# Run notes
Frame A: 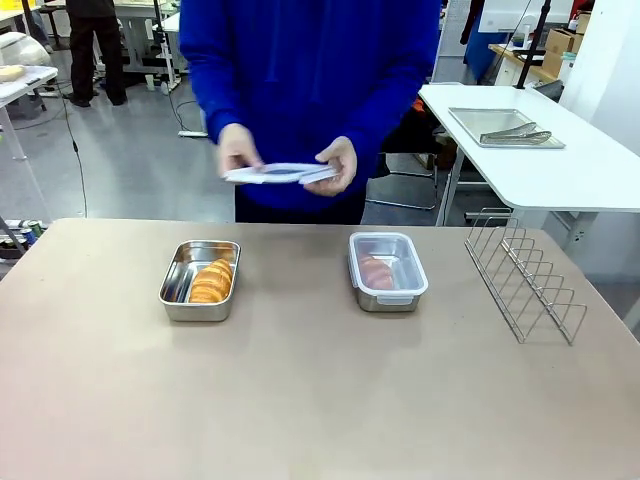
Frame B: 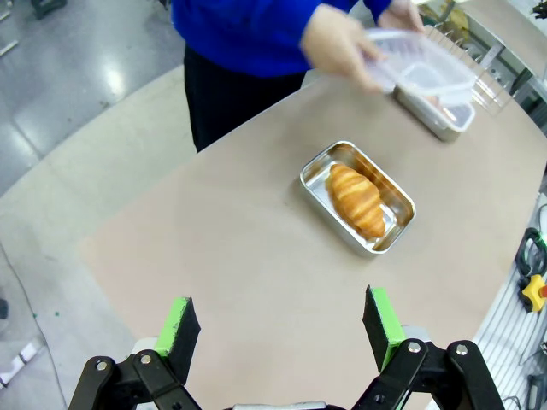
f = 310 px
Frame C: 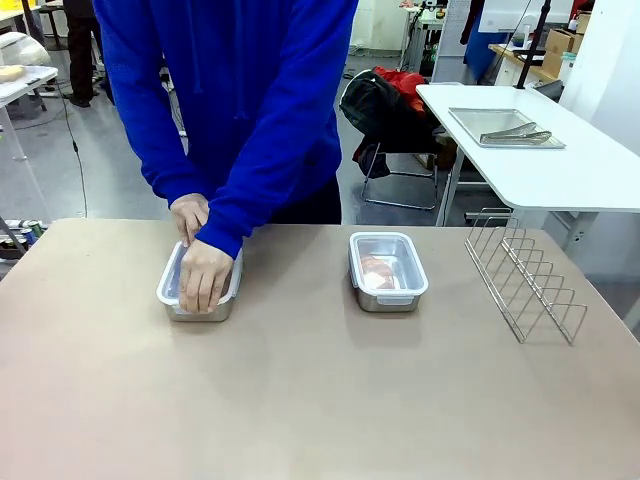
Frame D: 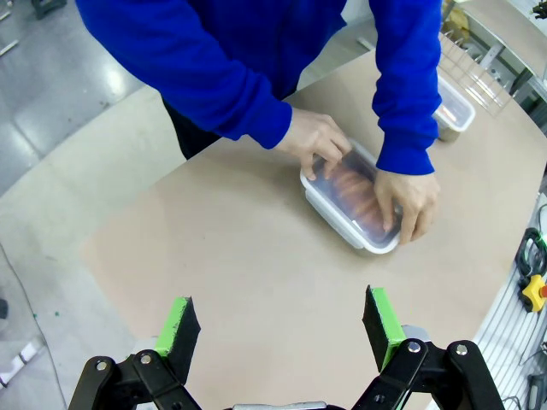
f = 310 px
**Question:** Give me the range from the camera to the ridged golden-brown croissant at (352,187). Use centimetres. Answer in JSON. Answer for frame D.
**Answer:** {"answer_cm": 50.0}

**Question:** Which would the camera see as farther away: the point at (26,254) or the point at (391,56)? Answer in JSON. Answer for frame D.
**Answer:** {"answer": "point at (26,254)"}

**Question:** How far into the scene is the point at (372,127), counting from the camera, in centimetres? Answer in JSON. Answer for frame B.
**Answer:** {"answer_cm": 60.7}

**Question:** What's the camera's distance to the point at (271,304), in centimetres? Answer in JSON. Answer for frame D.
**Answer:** {"answer_cm": 44.9}

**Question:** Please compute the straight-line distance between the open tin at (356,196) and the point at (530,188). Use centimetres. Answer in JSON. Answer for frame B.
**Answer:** {"answer_cm": 57.7}

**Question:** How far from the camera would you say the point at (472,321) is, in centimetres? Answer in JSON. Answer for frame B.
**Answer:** {"answer_cm": 47.7}

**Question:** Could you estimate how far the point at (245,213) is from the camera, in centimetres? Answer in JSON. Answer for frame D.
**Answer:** {"answer_cm": 49.8}

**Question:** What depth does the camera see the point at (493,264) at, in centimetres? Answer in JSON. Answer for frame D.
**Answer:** {"answer_cm": 53.0}

